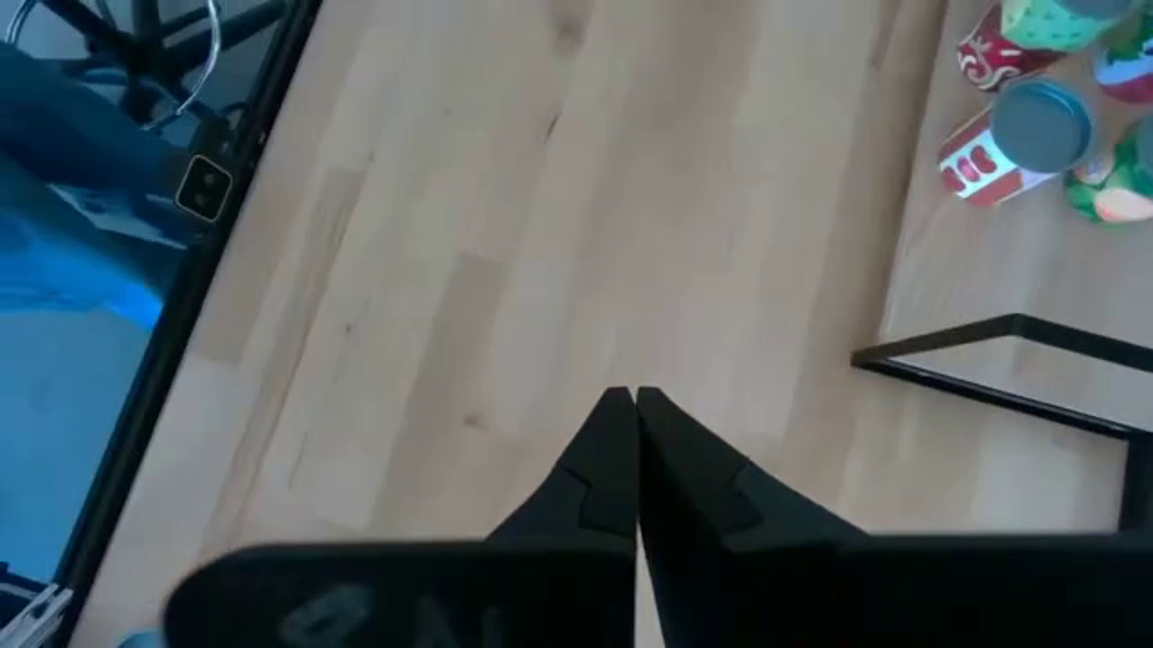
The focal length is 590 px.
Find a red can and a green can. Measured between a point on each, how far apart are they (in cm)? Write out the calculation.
Red can: at (1022, 143), depth ≈ 36.7 cm
Green can: at (1110, 180), depth ≈ 38.2 cm
Gap across the image ≈ 7.3 cm
Depth gap = 38.2 − 36.7 = 1.5 cm
Total distance = √(gap across the image² + depth gap²) = √(7.3² + 1.5²) = 7.5 cm
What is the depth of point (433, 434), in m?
0.450
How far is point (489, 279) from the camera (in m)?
0.469
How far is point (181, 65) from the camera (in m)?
1.317
